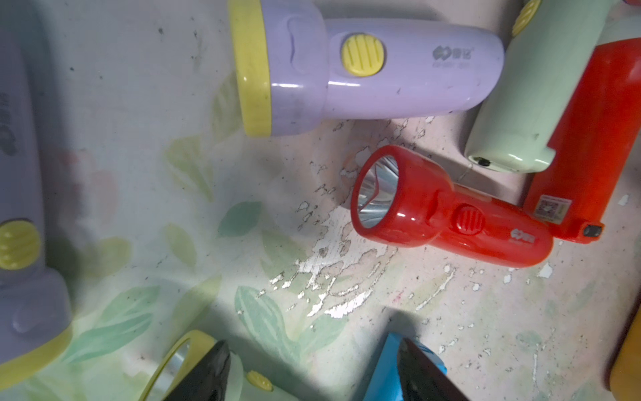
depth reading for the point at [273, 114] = 3 inches
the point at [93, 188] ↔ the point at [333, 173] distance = 5 inches
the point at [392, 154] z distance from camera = 4 inches
